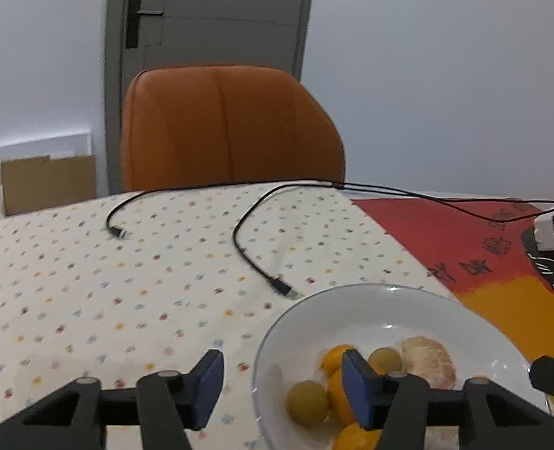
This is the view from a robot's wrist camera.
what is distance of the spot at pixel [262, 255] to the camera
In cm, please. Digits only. 38.0
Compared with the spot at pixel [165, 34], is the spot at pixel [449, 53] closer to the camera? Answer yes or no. yes
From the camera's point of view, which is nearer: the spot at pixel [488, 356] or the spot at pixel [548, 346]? spot at pixel [488, 356]
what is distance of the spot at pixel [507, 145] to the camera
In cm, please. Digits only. 77.9
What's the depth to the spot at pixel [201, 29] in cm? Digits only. 143.2
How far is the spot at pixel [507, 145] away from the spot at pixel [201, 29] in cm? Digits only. 126.7
